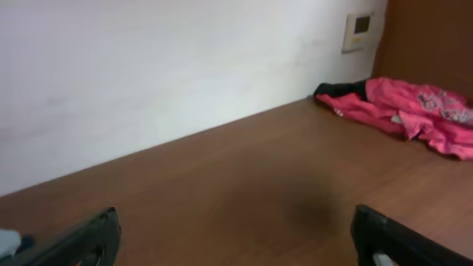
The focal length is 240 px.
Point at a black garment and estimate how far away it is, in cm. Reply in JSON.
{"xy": [338, 89], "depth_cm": 76.6}
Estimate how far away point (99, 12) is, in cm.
45.1
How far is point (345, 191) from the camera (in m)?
0.452
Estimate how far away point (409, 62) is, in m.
0.901
